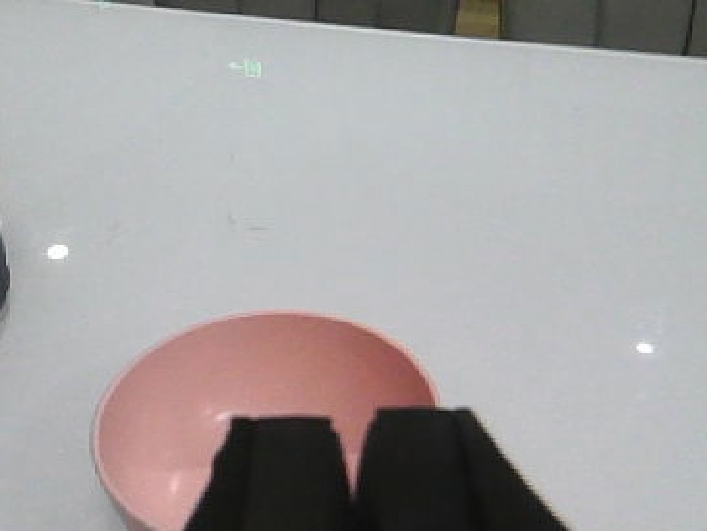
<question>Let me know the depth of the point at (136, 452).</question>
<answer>38.7 centimeters.</answer>
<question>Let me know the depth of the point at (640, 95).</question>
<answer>77.5 centimeters.</answer>
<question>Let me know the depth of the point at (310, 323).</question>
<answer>41.8 centimeters.</answer>
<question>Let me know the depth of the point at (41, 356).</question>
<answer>48.7 centimeters.</answer>
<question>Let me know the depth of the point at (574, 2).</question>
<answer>120.5 centimeters.</answer>
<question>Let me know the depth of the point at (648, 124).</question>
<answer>72.8 centimeters.</answer>
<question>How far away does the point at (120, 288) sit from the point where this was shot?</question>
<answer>53.9 centimeters.</answer>
